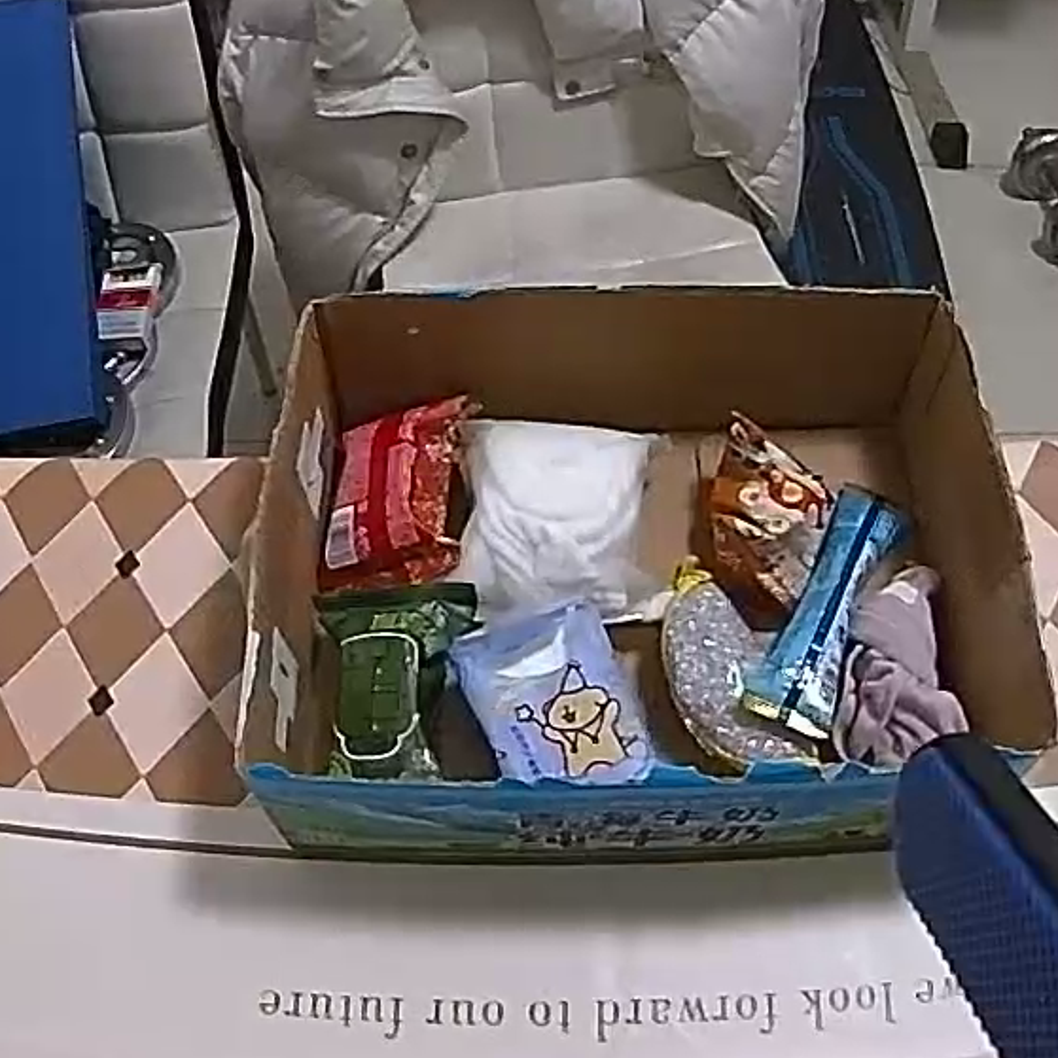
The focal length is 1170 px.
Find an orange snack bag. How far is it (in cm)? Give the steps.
Pixel: (765, 515)
Endpoints: (726, 590), (791, 455)
Size in pixels = √((791 - 726)² + (590 - 455)²) = 150 px
Actual size ≈ 7.4 cm
Distance from the camera = focal length · actual size / size in pixels = 1170 · 7.4 / 150 = 57.7 cm
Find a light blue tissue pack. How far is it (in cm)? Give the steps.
Pixel: (557, 695)
Endpoints: (475, 724), (635, 680)
Size in pixels = √((635 - 475)² + (724 - 680)²) = 166 px
Actual size ≈ 7.4 cm
Distance from the camera = focal length · actual size / size in pixels = 1170 · 7.4 / 166 = 52.2 cm
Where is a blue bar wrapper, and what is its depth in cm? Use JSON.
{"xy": [831, 619], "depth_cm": 51.2}
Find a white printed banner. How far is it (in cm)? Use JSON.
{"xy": [595, 1045], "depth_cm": 44.9}
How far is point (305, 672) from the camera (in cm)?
54.3
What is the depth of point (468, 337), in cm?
59.4
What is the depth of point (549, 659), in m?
0.505
